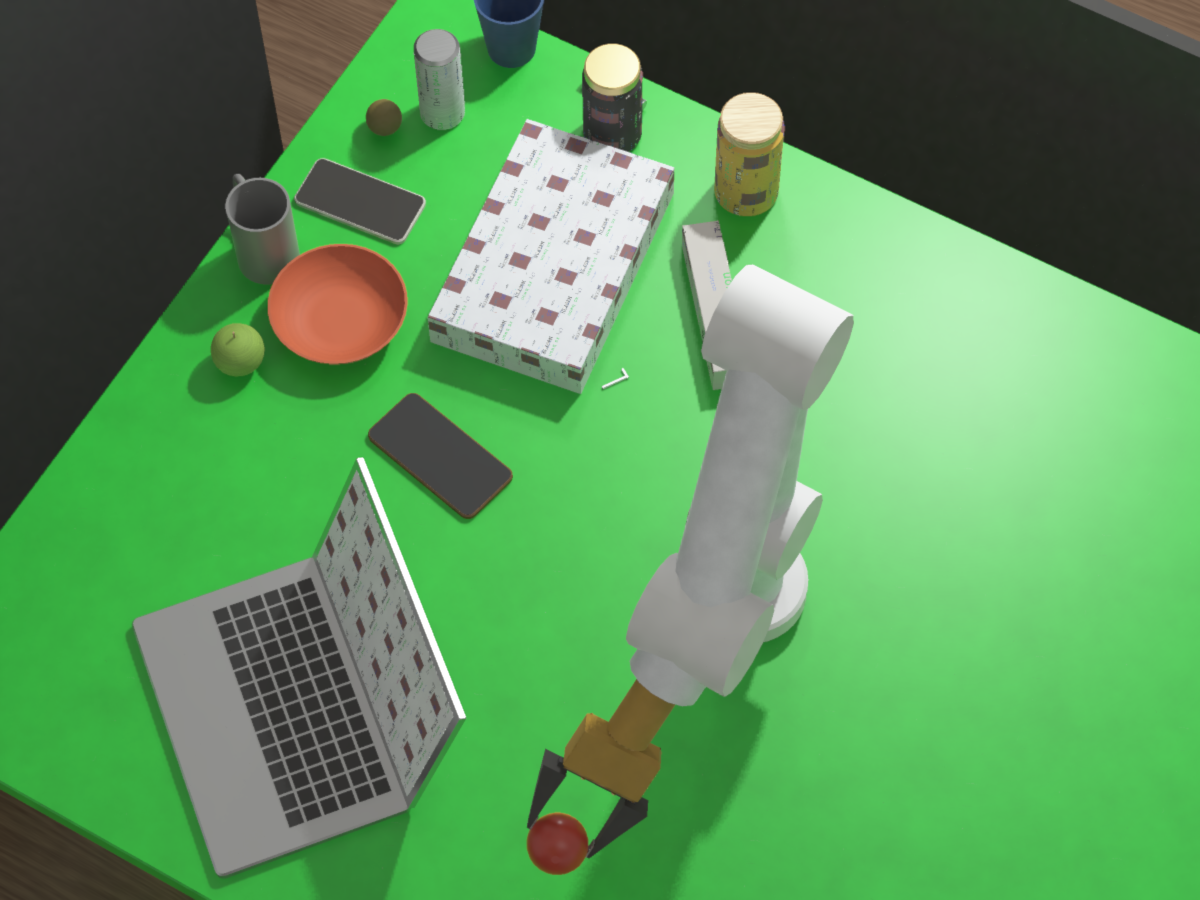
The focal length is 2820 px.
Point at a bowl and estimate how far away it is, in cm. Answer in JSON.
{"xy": [337, 304], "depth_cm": 320.6}
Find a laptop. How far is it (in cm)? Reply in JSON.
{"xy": [304, 692], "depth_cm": 297.0}
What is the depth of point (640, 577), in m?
3.045
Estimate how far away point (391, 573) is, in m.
2.860
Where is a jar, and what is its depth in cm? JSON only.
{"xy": [612, 97], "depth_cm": 320.0}
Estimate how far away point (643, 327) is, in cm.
319.4
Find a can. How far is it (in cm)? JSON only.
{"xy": [439, 79], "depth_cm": 323.0}
